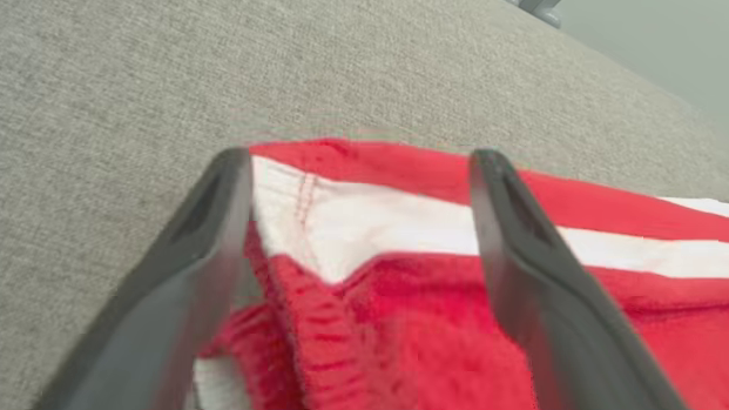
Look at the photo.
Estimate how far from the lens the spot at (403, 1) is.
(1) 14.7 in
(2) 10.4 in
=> 2
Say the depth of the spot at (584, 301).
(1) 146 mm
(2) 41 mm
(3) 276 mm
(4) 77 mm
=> 4
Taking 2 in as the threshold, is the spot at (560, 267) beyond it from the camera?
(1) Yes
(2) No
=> 1
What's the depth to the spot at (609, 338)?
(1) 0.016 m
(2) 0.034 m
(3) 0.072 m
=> 3
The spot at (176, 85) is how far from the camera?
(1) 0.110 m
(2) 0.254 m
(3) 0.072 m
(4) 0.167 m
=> 4
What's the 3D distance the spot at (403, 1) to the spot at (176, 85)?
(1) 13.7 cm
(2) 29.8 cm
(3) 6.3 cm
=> 1
